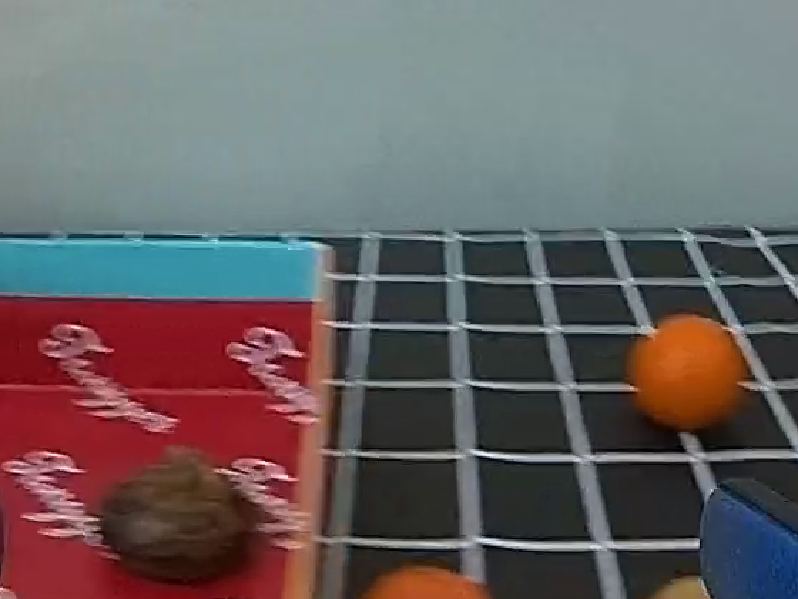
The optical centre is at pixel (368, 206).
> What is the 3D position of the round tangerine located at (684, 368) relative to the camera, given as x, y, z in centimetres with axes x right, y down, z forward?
(10.9, 4.5, 34.1)
